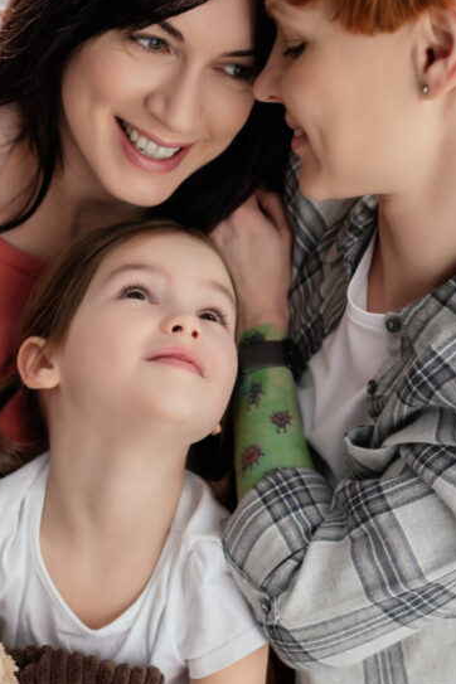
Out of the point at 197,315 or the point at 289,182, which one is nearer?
the point at 197,315

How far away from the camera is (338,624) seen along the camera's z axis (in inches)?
38.7

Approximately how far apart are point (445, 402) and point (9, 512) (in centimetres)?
45

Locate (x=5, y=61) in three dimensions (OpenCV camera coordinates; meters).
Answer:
(-0.25, -0.31, 1.22)

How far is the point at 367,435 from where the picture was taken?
3.58 ft

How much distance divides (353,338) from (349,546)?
0.81 ft

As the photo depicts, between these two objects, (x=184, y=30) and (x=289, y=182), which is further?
(x=289, y=182)

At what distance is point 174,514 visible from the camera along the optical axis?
1116 mm

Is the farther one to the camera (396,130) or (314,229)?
(314,229)

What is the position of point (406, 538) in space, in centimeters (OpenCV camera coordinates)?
(16, 17, 97)

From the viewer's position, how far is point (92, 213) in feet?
4.25

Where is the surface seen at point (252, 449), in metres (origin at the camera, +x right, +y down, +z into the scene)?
(0.03, 0.11, 1.11)

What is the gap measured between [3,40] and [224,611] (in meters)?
0.67

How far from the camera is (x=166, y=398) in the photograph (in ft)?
3.33

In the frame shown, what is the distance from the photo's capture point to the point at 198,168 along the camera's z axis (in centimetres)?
124

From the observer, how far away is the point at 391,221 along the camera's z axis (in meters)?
1.10

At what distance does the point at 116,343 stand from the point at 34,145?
1.02 ft

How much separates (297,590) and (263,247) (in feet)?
1.38

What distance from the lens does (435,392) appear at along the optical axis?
970 mm

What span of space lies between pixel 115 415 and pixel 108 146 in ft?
0.98

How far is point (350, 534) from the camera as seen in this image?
1.00 meters
